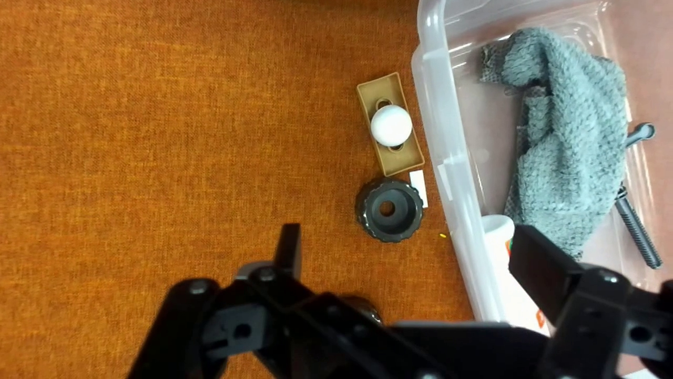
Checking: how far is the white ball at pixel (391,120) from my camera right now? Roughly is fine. 13 inches.
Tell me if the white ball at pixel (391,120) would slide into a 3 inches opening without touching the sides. Yep.
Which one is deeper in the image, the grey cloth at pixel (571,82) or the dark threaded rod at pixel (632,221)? The dark threaded rod.
